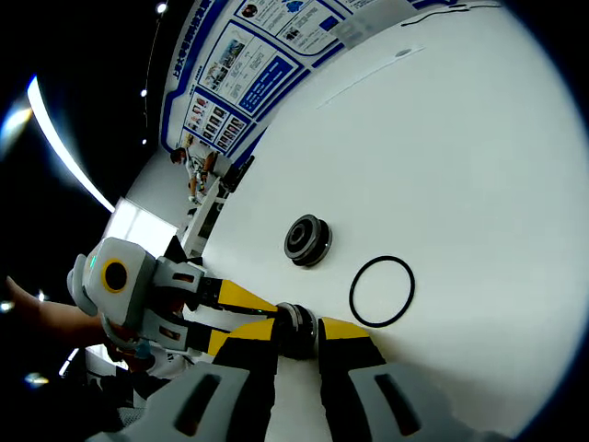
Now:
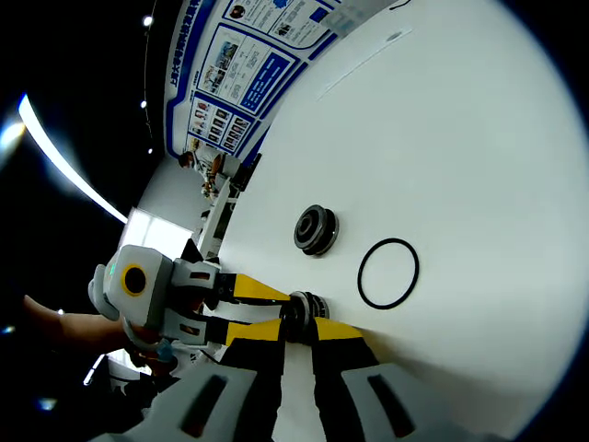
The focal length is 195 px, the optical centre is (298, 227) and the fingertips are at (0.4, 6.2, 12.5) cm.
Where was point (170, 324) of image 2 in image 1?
[150, 326]
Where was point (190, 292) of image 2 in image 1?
[172, 293]
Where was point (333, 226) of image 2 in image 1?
[326, 239]
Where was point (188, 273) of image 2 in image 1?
[171, 274]
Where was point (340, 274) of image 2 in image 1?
[330, 288]
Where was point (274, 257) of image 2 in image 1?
[261, 265]
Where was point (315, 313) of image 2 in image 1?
[304, 326]
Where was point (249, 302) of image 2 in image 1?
[234, 310]
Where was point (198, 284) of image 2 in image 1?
[181, 286]
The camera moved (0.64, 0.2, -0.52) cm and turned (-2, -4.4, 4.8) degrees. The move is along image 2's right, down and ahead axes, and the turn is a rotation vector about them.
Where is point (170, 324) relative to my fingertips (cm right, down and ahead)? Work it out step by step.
Same point in image 1: (150, 326)
Lens distortion: too large to triangulate
Depth by eye ≈ 13.3 cm
Right of the camera ≈ -11.6 cm
Down from the camera ≈ 8.8 cm
Offset = (right, down, depth) - fingertips = (-11.6, 8.8, 13.3) - (0.4, 6.2, 12.5) = (-12.0, 2.6, 0.8) cm
Would the fingertips close on that exact spot? no
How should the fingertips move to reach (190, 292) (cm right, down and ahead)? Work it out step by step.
Same point in image 1: (172, 293)
Lens distortion: too large to triangulate
Depth by eye ≈ 16.4 cm
Right of the camera ≈ -10.6 cm
Down from the camera ≈ 6.4 cm
Offset = (right, down, depth) - fingertips = (-10.6, 6.4, 16.4) - (0.4, 6.2, 12.5) = (-11.0, 0.2, 3.9) cm
Would the fingertips close on that exact spot? no
